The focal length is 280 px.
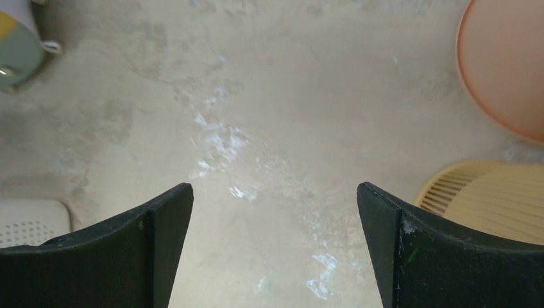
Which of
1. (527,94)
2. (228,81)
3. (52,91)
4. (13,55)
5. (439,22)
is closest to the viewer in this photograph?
(527,94)

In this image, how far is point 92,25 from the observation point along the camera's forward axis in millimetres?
533

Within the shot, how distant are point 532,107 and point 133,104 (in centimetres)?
57.5

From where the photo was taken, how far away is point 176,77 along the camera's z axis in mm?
465

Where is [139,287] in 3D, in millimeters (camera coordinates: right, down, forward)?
(-45, 42, 90)

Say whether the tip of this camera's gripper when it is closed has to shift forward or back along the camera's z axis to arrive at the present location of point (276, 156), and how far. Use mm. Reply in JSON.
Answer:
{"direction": "forward", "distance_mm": 252}

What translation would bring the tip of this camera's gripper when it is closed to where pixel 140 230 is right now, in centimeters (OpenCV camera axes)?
(-4.3, 0.8, -5.9)

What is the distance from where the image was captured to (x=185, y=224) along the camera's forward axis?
13.6cm

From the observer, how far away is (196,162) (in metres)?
0.44

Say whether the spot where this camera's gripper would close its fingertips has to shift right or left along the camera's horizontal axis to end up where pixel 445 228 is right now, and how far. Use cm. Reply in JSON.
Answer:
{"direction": "right", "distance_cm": 5.3}

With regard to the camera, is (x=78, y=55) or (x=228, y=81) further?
(x=78, y=55)

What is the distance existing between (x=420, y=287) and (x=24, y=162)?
2.460ft

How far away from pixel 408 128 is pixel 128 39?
499 millimetres

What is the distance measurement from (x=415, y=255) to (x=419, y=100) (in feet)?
1.02

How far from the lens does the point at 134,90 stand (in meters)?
0.49

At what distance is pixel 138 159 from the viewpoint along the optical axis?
47.8 cm

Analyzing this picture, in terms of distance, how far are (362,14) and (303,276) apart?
1.207 ft

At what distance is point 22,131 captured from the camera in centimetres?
57.6

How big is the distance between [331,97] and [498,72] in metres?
0.20

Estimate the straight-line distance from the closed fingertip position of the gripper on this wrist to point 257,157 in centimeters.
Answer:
26.3

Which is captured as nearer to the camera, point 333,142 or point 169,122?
point 333,142

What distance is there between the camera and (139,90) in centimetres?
48.8

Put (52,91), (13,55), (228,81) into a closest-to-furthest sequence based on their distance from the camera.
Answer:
(228,81), (13,55), (52,91)

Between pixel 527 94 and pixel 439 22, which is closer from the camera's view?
pixel 527 94

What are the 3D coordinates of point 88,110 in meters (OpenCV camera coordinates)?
(-0.361, -0.090, 0.523)

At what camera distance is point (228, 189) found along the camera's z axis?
42.2 centimetres

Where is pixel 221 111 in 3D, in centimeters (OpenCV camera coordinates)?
(-8.7, -7.3, 43.4)
